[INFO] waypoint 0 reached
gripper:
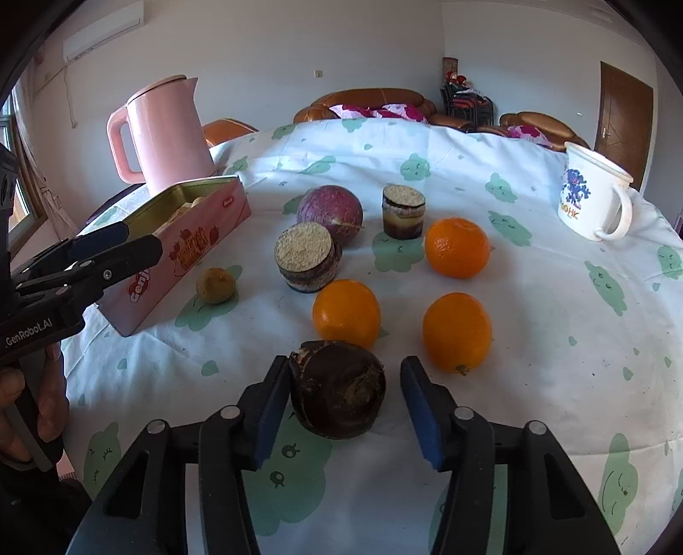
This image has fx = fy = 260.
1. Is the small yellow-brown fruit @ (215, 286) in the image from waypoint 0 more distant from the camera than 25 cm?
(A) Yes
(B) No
(B)
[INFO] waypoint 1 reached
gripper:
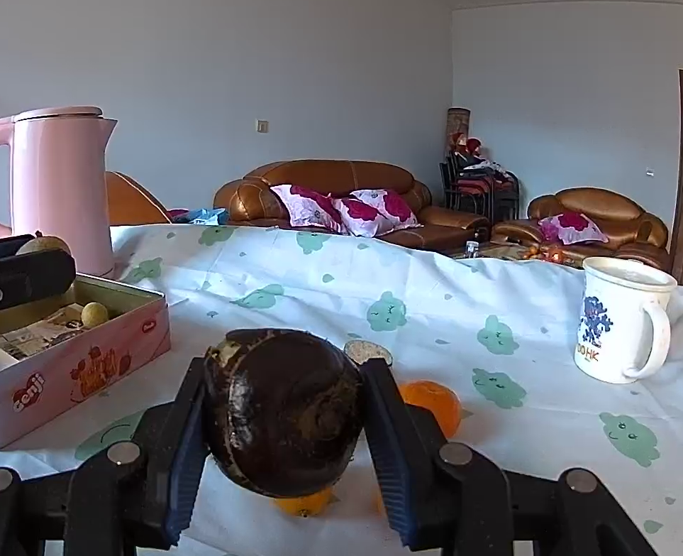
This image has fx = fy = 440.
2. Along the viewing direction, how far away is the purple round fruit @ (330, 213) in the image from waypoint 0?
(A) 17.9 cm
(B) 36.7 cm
(A)
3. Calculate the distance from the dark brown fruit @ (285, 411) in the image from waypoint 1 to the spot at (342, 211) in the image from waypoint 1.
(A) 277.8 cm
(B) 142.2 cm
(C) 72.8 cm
(A)
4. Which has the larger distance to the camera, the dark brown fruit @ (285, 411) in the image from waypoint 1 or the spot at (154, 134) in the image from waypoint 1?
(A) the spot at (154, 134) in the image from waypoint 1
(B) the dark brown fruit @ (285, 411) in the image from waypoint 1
(A)
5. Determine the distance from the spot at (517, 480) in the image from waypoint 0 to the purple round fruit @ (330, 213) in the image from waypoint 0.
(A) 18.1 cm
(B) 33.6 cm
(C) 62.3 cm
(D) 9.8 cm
(A)
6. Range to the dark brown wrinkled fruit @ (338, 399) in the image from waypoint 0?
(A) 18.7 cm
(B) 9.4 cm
(B)
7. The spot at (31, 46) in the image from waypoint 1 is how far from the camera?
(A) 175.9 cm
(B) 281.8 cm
(A)
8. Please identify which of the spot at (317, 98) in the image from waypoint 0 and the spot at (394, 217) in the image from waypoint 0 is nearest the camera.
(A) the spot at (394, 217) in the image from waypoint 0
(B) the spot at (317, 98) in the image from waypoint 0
(A)
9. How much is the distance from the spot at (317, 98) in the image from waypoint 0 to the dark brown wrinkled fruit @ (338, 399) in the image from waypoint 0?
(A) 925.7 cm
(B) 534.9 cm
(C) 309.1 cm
(C)
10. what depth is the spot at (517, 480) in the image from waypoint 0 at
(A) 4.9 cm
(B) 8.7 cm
(A)
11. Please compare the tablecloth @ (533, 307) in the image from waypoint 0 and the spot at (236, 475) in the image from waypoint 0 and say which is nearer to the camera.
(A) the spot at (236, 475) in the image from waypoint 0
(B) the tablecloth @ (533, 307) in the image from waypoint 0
(A)
